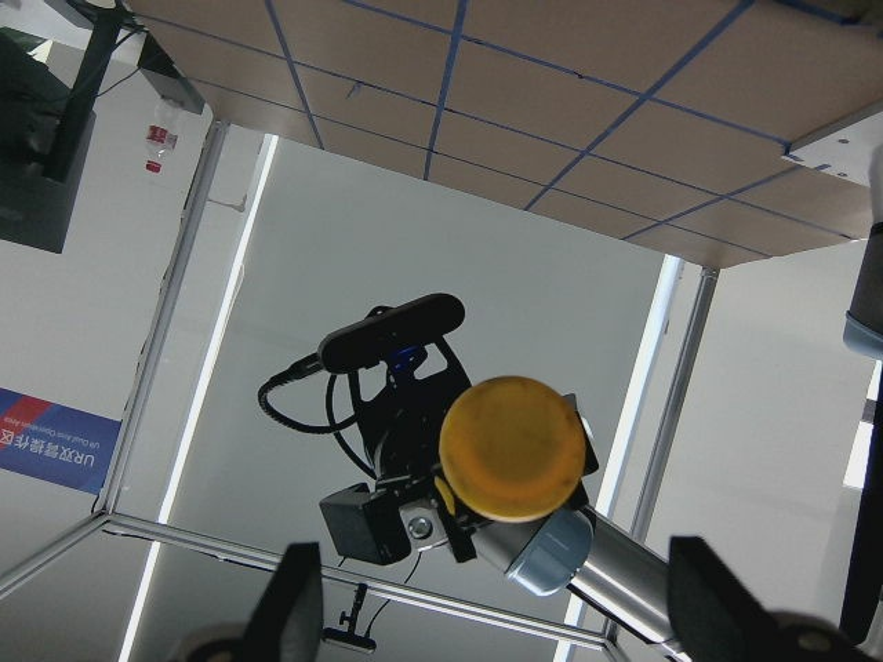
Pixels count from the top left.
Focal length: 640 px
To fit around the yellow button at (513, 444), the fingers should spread 3.8 centimeters.
